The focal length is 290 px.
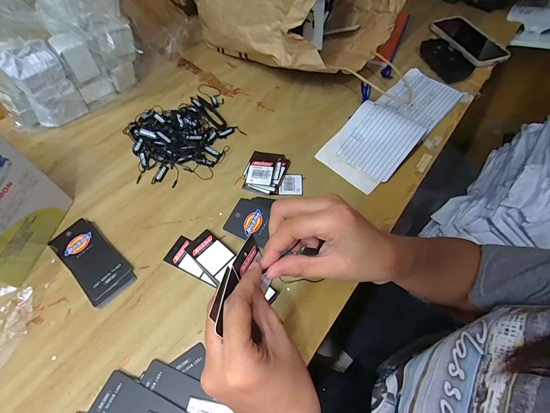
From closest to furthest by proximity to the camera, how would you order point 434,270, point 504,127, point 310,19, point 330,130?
point 434,270
point 330,130
point 310,19
point 504,127

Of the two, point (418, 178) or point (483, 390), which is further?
point (418, 178)

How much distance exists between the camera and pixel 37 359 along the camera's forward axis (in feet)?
0.993

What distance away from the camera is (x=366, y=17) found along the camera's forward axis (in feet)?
1.761

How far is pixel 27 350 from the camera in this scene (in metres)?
0.308

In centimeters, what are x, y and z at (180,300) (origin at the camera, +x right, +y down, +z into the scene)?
(-11.0, 10.8, 33.4)

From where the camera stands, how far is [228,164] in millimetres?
435

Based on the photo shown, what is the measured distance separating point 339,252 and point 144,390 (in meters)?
0.239

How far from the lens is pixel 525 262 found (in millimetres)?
271

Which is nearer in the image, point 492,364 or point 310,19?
point 492,364

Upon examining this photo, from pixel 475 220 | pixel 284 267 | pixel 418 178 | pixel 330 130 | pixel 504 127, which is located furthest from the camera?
pixel 504 127

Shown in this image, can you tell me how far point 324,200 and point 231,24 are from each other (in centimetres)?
40.4

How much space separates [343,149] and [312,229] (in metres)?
0.268

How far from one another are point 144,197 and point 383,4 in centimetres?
51.7

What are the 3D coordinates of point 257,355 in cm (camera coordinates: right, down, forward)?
(-1.0, 8.6, 16.7)

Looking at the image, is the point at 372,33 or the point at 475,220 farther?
the point at 475,220

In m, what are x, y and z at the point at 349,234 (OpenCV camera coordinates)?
(0.051, 0.019, 0.198)

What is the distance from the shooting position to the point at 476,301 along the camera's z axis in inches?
12.09

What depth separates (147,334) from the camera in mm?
314

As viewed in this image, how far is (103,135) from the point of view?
1.527 feet

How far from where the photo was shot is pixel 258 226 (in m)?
0.360

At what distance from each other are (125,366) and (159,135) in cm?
30.6

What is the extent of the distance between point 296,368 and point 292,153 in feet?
1.045
